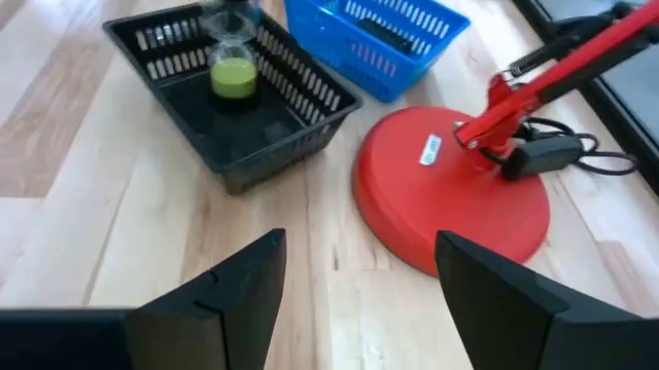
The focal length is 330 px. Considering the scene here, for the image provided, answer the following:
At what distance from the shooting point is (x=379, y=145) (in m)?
0.245

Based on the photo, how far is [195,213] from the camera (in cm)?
21.9

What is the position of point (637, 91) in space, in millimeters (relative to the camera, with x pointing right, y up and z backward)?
(353, 109, -382)

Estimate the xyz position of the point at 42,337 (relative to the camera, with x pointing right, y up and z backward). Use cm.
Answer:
(-3.1, -1.6, -3.6)

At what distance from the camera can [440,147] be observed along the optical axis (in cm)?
25.5

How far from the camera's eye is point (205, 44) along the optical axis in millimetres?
277

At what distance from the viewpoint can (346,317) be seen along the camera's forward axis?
198 millimetres

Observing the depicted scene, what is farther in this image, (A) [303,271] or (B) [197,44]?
(B) [197,44]

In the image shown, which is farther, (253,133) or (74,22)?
(74,22)

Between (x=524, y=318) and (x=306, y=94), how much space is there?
0.747 ft

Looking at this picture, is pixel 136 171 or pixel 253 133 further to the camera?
pixel 253 133

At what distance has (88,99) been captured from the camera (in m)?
0.258

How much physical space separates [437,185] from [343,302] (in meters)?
0.102

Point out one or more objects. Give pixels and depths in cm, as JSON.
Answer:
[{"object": "green-filled hourglass", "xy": [234, 75], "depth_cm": 25.5}]

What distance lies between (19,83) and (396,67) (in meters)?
0.295

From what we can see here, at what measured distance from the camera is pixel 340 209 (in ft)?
0.791

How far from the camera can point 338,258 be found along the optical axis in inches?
8.63

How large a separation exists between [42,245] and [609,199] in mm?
426
